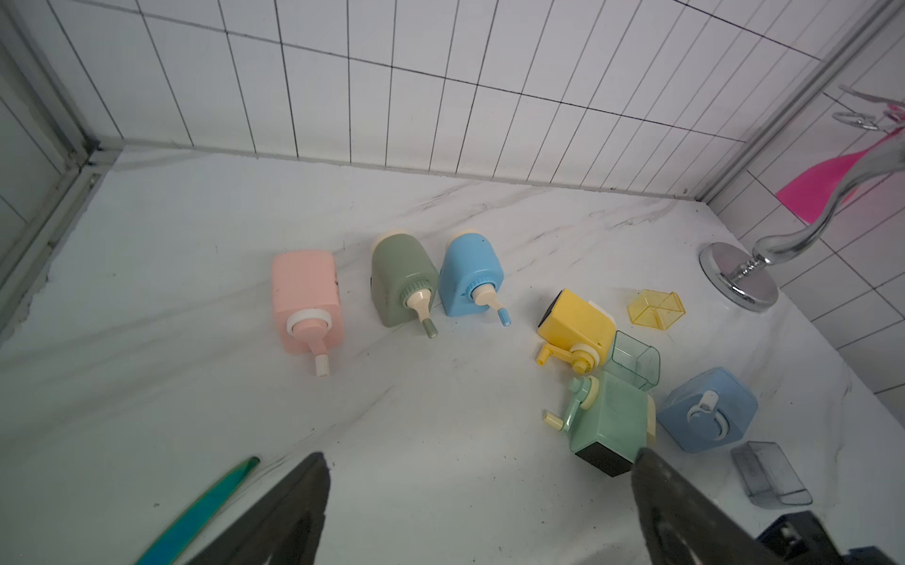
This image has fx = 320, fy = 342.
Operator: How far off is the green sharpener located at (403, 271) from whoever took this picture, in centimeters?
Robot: 30.6 cm
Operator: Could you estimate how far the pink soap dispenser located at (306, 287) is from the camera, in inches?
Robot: 10.7 in
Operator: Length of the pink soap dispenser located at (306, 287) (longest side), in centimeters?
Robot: 8.7 cm
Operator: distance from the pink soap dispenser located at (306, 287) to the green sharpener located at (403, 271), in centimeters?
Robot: 8.5 cm
